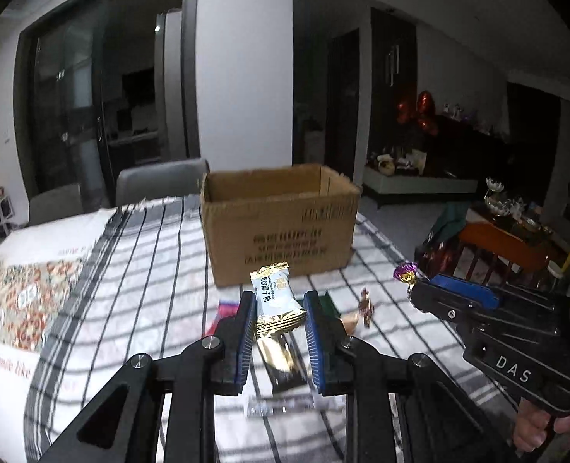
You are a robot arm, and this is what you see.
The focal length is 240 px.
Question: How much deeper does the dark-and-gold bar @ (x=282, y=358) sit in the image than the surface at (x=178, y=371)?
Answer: around 187 mm

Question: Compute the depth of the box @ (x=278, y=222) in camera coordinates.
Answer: around 332 mm

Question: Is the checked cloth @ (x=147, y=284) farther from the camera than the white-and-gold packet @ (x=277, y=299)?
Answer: yes

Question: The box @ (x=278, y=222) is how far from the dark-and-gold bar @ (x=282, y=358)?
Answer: around 179 mm

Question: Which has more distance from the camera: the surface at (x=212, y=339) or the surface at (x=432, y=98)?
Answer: the surface at (x=432, y=98)

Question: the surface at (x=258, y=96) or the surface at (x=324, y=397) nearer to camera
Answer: the surface at (x=324, y=397)

